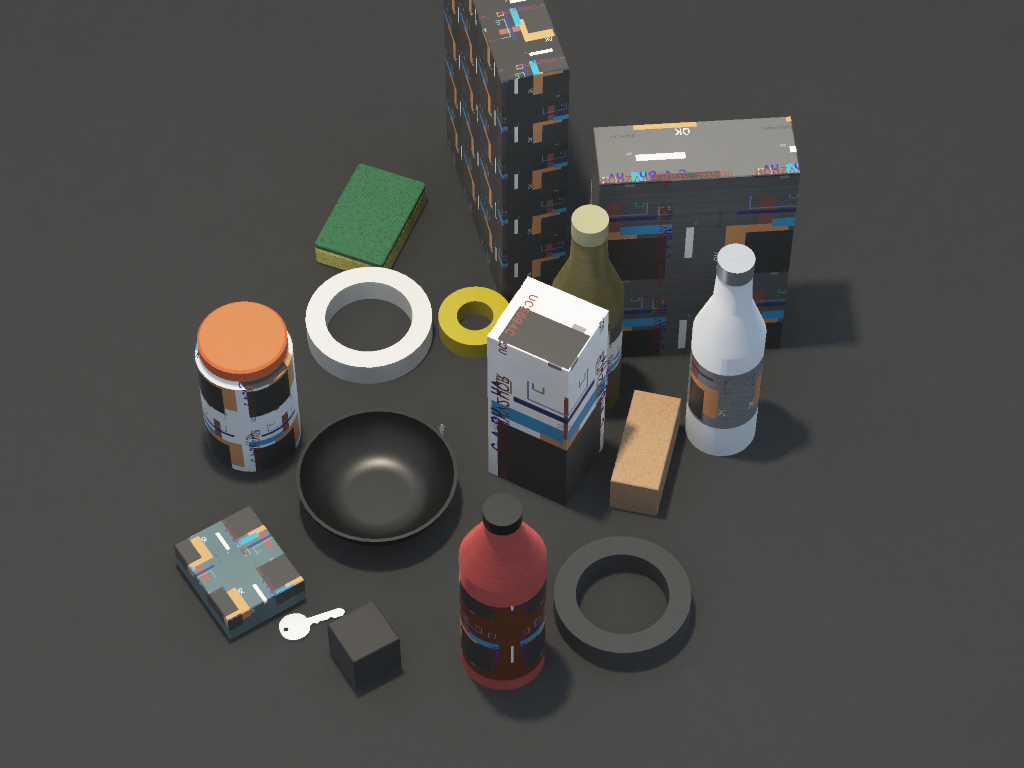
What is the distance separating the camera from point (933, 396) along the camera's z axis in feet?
8.43

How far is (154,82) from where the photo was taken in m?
2.78

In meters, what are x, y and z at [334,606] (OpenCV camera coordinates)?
(-0.145, 0.182, 2.445)

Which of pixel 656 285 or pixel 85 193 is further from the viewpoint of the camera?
pixel 85 193

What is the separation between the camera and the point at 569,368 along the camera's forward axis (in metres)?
2.35

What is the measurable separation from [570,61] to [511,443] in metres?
0.48

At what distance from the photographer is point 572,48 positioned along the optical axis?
9.207 feet

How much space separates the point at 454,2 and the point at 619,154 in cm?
22.1

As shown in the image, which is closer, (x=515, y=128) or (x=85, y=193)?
(x=515, y=128)

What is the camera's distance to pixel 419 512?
2.49 metres

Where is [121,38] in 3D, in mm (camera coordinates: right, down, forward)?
(-367, -325, 2814)

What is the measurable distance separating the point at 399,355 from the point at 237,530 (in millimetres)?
223

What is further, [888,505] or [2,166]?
[2,166]

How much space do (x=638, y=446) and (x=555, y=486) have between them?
0.08 m

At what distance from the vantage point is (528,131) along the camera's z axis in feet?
8.02

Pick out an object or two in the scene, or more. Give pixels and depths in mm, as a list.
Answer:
- jar [248,386]: 2421 mm

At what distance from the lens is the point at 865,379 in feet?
8.46

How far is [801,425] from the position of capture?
255.1cm
